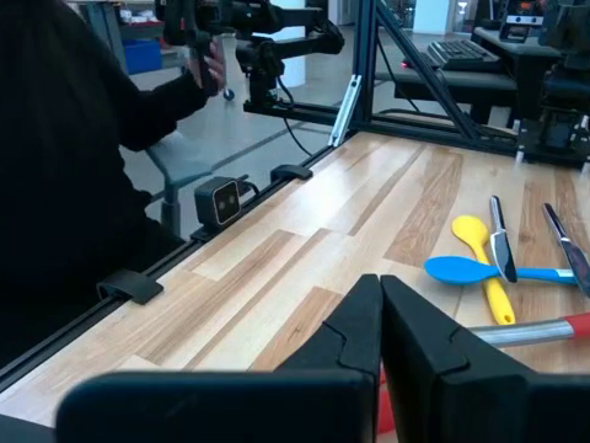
**Question:** Determine whether the blue spoon at (455, 270) or the yellow spoon at (468, 228) is closer to the gripper's fingertip.
(A) the yellow spoon (B) the blue spoon
**Answer:** (B)

